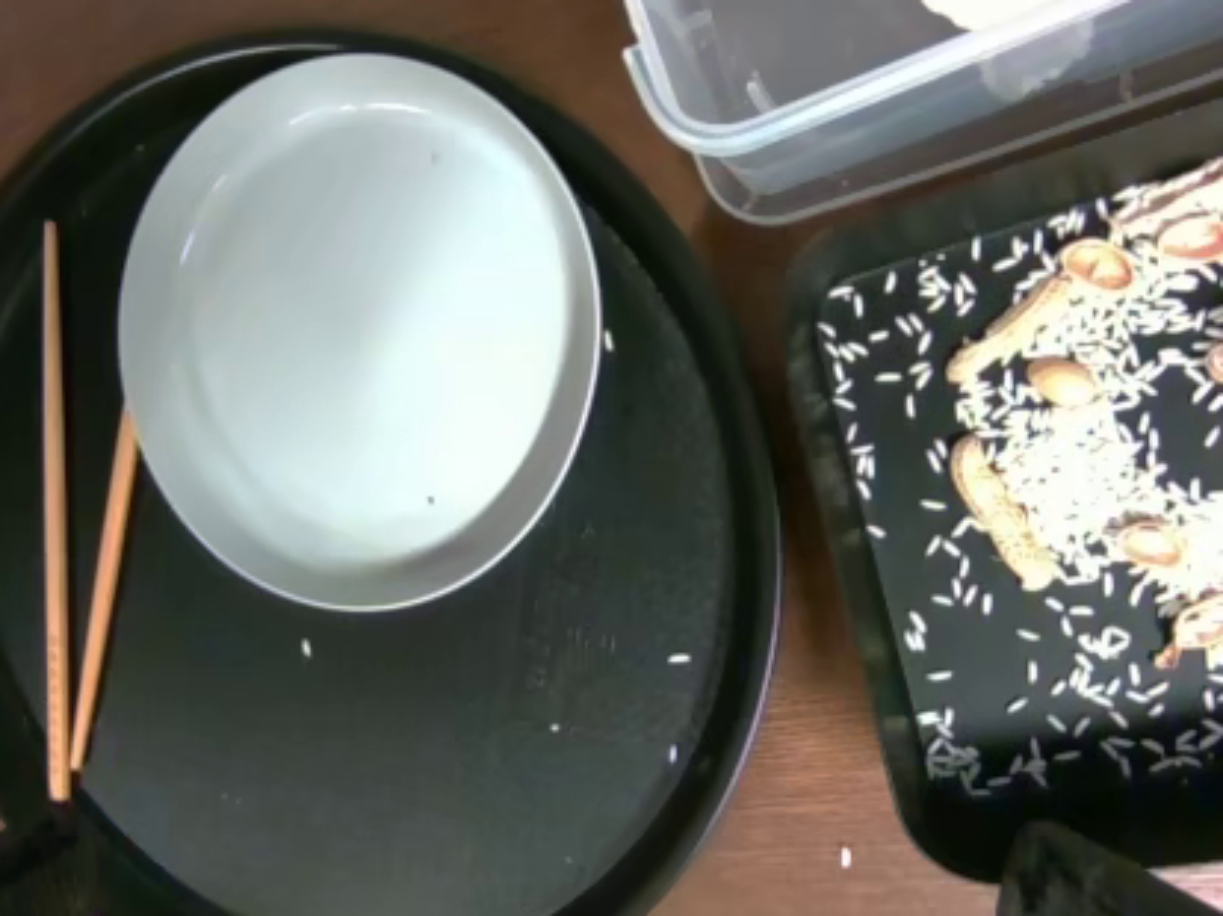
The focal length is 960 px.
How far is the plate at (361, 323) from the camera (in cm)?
32.6
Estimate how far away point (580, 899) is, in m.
0.338
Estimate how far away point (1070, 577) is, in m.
0.281
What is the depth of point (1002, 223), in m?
0.277
